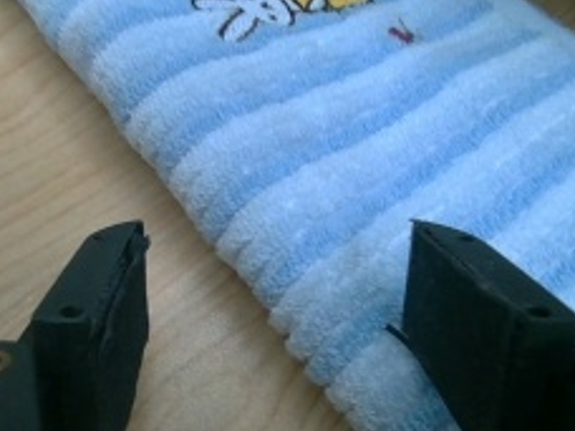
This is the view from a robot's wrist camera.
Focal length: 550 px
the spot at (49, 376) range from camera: 0.064 meters.
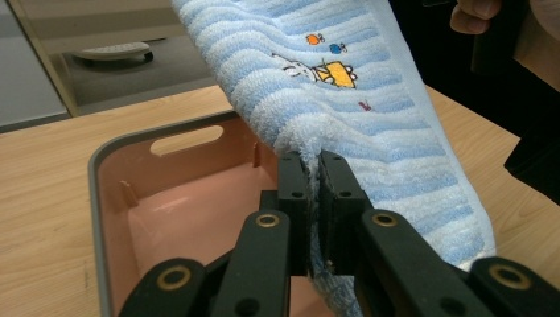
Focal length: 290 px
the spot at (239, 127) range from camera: 0.350 meters.
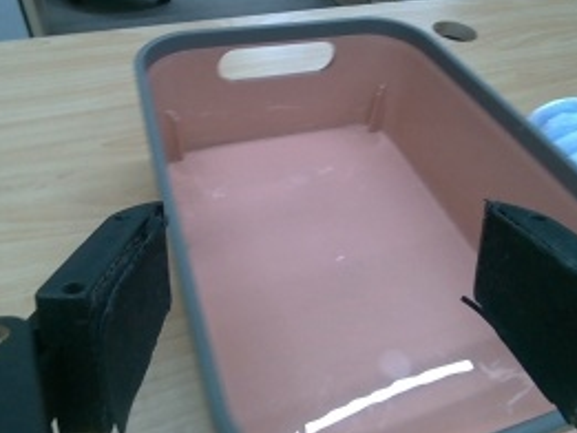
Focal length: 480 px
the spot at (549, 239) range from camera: 0.082 meters.
